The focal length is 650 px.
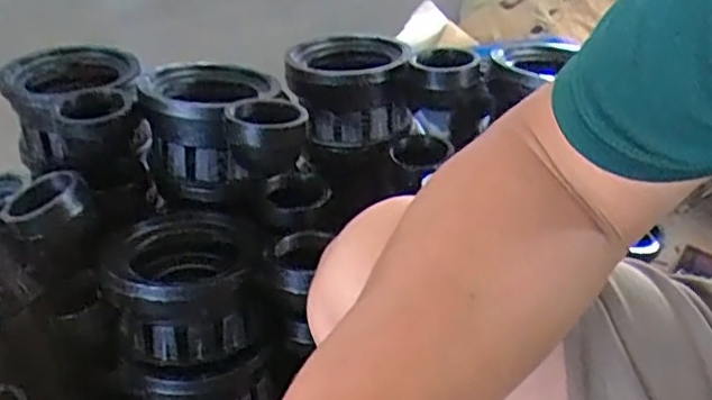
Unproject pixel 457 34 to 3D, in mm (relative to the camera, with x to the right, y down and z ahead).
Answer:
(232, -378, 1496)

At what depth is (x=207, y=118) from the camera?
633 millimetres

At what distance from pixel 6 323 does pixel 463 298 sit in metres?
0.542

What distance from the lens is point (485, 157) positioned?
339 mm

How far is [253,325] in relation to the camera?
0.609 metres

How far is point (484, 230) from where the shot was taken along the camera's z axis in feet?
1.001

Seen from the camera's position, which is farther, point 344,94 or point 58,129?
point 344,94

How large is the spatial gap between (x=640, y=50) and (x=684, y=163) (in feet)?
0.182

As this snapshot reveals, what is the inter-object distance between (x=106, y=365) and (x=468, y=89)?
0.482 meters

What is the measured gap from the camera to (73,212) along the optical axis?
58.8 cm

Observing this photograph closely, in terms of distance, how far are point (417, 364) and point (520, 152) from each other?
0.437 ft

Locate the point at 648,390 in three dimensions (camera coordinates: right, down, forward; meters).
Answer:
(0.161, 0.104, 0.359)

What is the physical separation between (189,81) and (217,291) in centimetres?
27.4

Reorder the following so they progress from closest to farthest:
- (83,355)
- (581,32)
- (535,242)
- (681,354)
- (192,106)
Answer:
(535,242), (681,354), (192,106), (83,355), (581,32)

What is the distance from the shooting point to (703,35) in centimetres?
25.0

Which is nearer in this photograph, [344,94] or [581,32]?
[344,94]

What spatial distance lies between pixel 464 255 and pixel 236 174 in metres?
0.425

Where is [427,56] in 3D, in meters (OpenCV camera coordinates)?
(0.077, -0.155, 0.710)

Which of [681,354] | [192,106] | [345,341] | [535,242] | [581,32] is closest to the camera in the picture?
[345,341]

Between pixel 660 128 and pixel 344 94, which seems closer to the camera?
pixel 660 128

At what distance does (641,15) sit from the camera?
0.274 m

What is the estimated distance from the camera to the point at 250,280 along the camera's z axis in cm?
57.7

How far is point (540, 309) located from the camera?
301 mm
